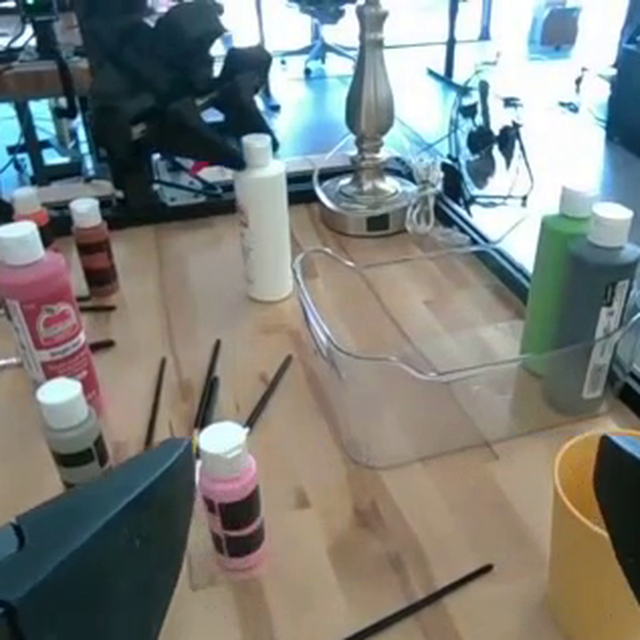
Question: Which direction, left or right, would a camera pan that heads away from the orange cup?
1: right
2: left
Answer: 2

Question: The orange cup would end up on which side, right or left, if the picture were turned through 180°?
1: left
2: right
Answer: 1

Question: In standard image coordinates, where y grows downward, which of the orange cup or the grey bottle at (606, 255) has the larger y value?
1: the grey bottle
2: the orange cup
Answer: 2

